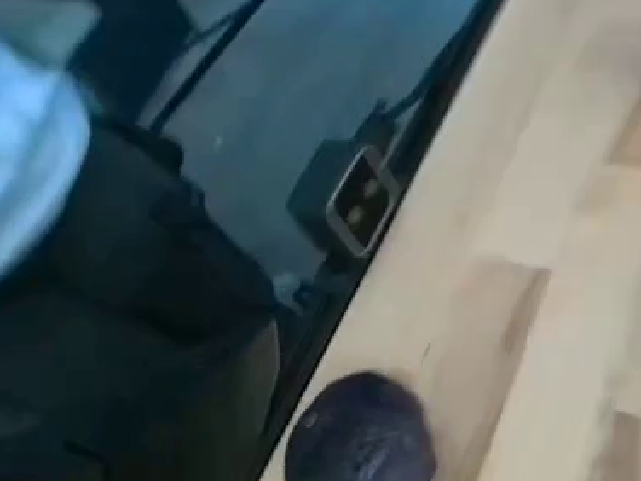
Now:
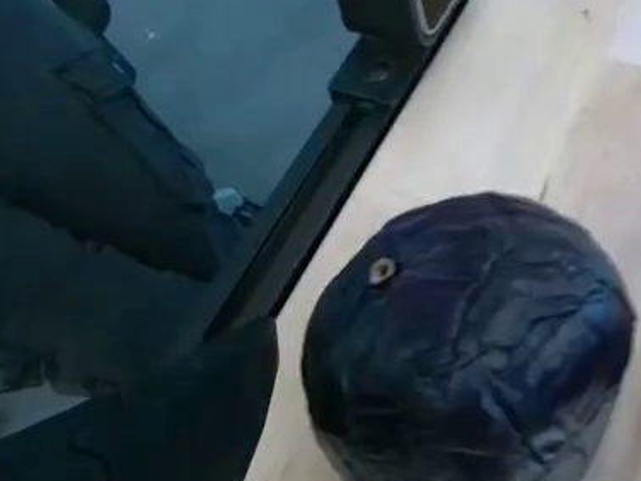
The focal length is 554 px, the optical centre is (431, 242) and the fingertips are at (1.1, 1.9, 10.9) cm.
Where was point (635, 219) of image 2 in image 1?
[476, 363]
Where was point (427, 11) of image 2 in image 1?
[360, 240]
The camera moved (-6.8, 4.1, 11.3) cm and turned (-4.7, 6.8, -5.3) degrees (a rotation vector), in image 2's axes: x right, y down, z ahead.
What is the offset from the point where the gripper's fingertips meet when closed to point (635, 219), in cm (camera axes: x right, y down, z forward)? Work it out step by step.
In image 1: (476, 363)
Lens distortion: small
Without the rotation = (476, 363) rotated by (4.7, -6.8, 5.3) degrees = (401, 317)
Disparity in x = 401 - 635 = -234 px
Pixels from centre = 401 - 431 = -30 px
Depth = (focal length · move right - pixels from centre · move ahead) / disparity = (554 · (-6.8) - (-30) · 11.3) / (-234) = (-3767.2 - (-339)) / (-234) = -3428.2 / (-234) = 14.7 cm
Right of the camera = (x - centre x) · depth / focal length = (635 - 431) · 14.7 / 554 = 5.4 cm
Down from the camera = (y - centre y) · depth / focal length = (219 - 242) · 14.7 / 554 = -0.6 cm
From the fingertips = (right, down, depth) - fingertips = (5.4, -0.6, 14.7) - (1.1, 1.9, 10.9) = (4.3, -2.5, 3.8) cm
Between the fingers? no
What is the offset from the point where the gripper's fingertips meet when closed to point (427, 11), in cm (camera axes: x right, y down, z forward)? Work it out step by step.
In image 1: (360, 240)
Lens distortion: small
Without the rotation = (360, 240) rotated by (4.7, -6.8, 5.3) degrees = (294, 184)
Disparity in y = 184 - 11 = 173 px
Pixels from centre = 184 - 242 = -58 px
Depth = (focal length · move down - pixels from centre · move ahead) / disparity = (554 · 4.1 - (-58) · 11.3) / 173 = (2271.4 - (-655.4)) / 173 = 2926.8 / 173 = 16.9 cm
Right of the camera = (x - centre x) · depth / focal length = (427 - 431) · 16.9 / 554 = -0.1 cm
Down from the camera = (y - centre y) · depth / focal length = (11 - 242) · 16.9 / 554 = -7.0 cm
From the fingertips = (right, down, depth) - fingertips = (-0.1, -7.0, 16.9) - (1.1, 1.9, 10.9) = (-1.2, -8.9, 6.0) cm
Between the fingers? no
